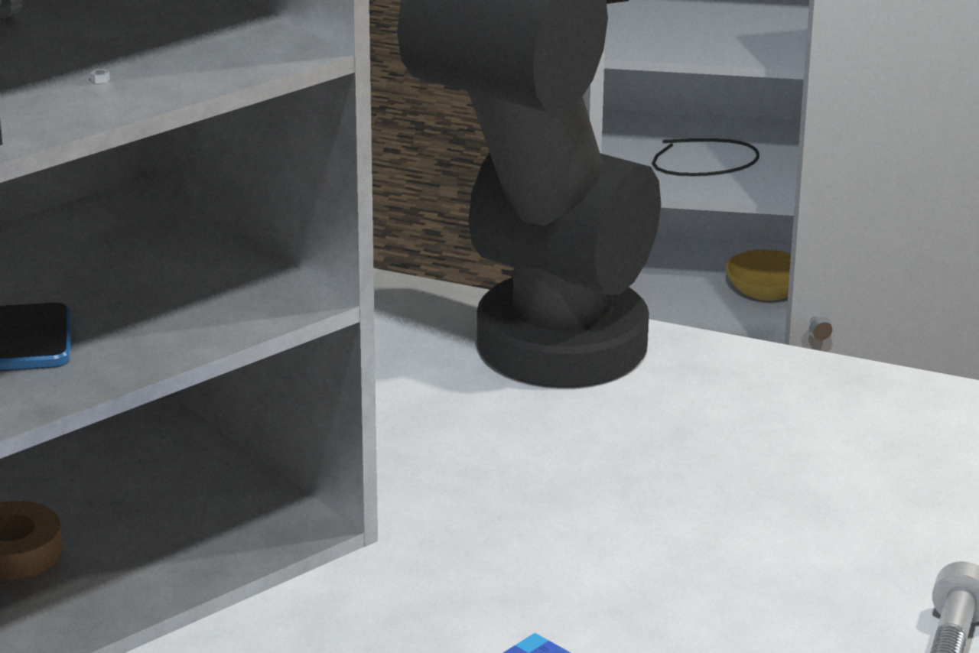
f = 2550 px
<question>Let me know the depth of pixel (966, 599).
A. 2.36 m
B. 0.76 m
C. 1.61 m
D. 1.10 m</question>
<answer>C.</answer>
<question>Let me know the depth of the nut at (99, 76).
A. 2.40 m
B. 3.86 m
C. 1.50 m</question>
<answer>C.</answer>
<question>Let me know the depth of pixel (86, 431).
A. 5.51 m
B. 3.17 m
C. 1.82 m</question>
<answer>C.</answer>
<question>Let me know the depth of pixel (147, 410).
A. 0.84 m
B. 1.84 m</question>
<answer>B.</answer>
